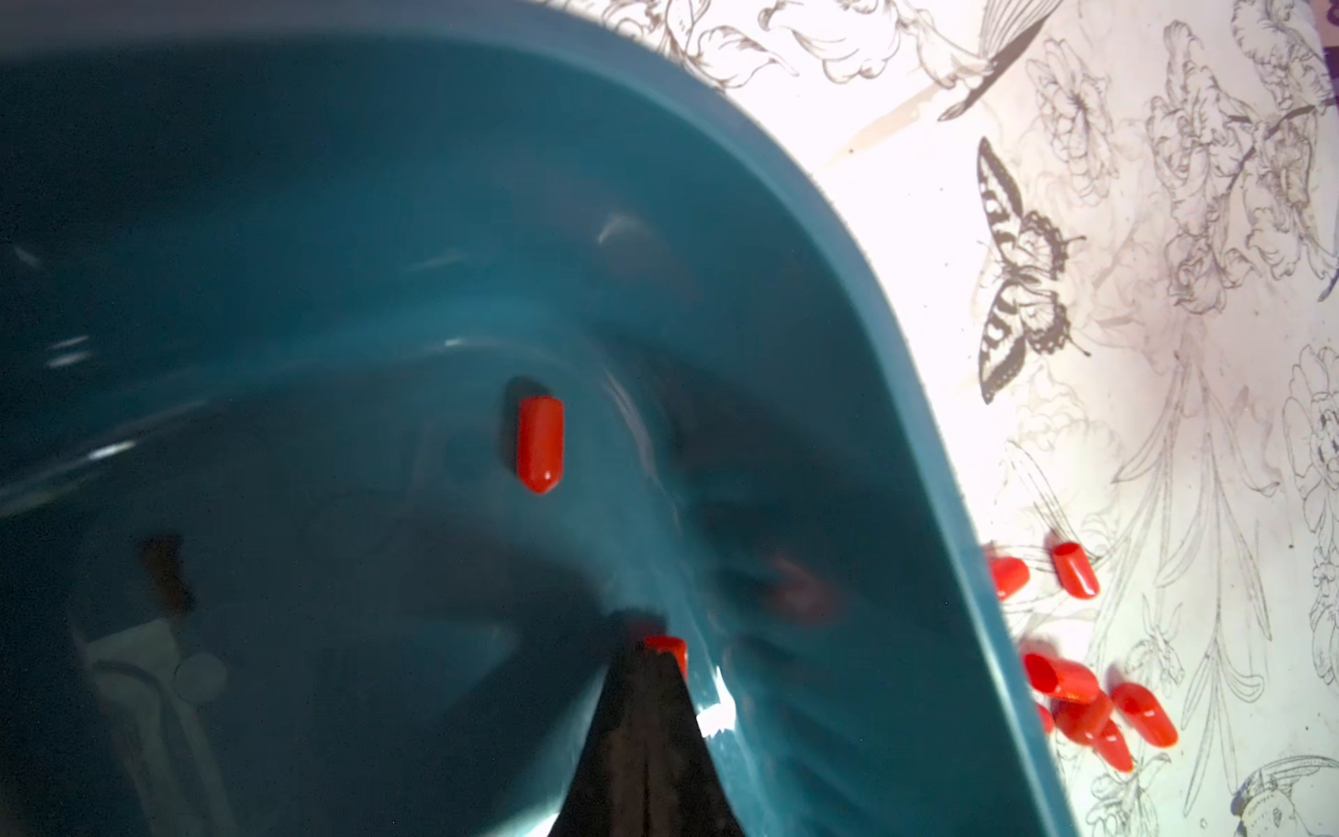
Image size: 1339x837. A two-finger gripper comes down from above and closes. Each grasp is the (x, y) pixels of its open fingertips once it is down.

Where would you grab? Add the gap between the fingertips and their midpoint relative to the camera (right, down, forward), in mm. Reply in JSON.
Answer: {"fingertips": [[1045, 596], [1088, 548]], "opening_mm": 31, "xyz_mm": [150, 53, 166]}

